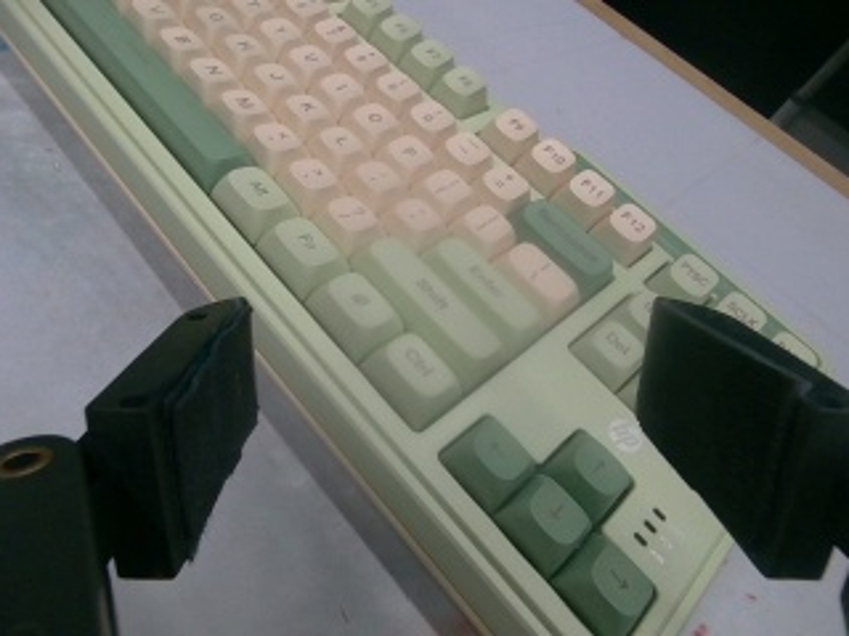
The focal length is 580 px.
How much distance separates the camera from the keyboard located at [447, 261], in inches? Approximately 6.8 in
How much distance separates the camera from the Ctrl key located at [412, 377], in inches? Approximately 5.7 in
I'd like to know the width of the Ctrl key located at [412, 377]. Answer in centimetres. Approximately 2.2 cm
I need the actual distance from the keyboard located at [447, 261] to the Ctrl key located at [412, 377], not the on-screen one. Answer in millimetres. Approximately 43 mm
